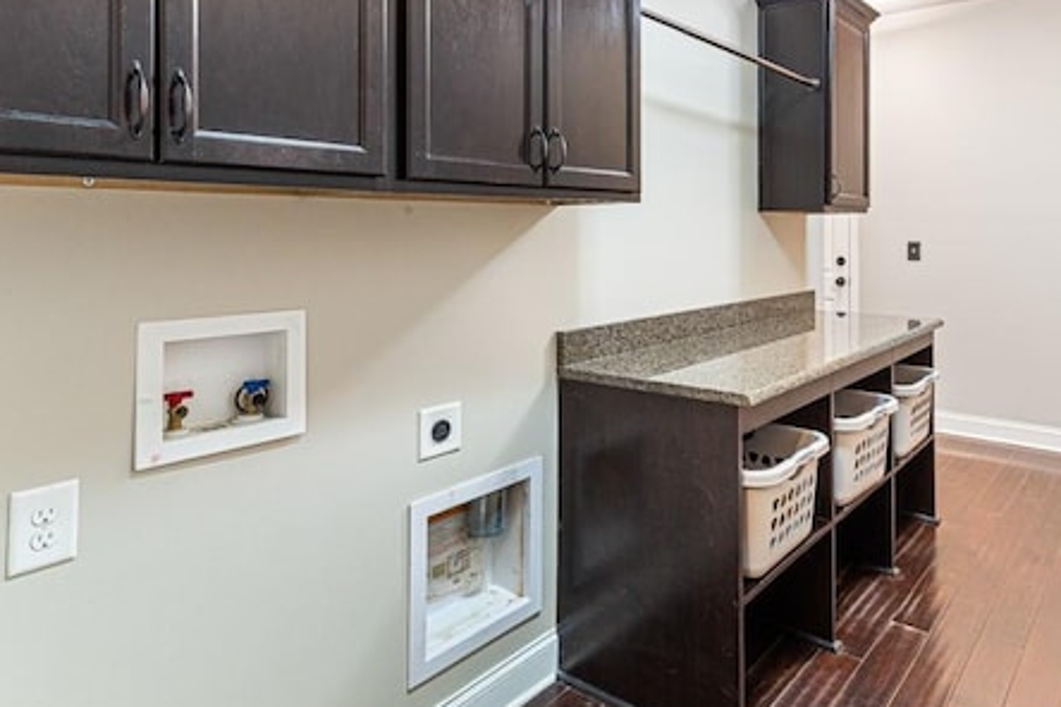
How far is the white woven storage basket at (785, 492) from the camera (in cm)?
193.3
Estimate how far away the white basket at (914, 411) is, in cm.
298.6
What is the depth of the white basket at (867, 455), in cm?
247.3
